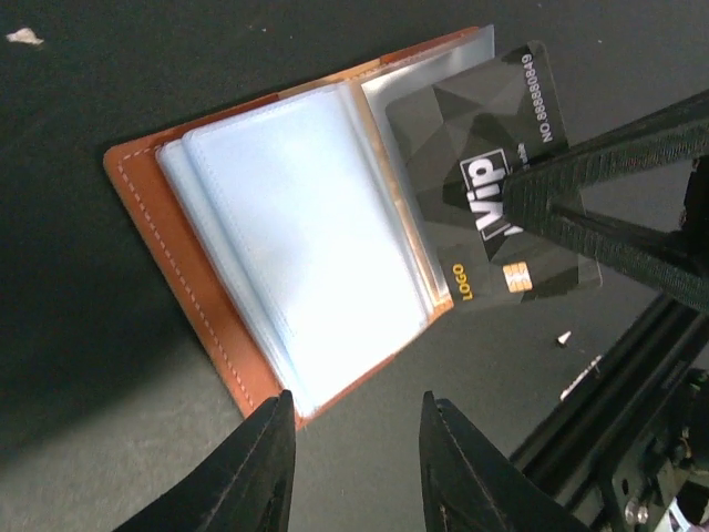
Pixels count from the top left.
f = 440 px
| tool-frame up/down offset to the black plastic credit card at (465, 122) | up by 5 centimeters |
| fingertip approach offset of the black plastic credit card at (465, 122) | 8 centimeters |
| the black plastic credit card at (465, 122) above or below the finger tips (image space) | above |
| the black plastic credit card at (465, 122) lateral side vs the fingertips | right |
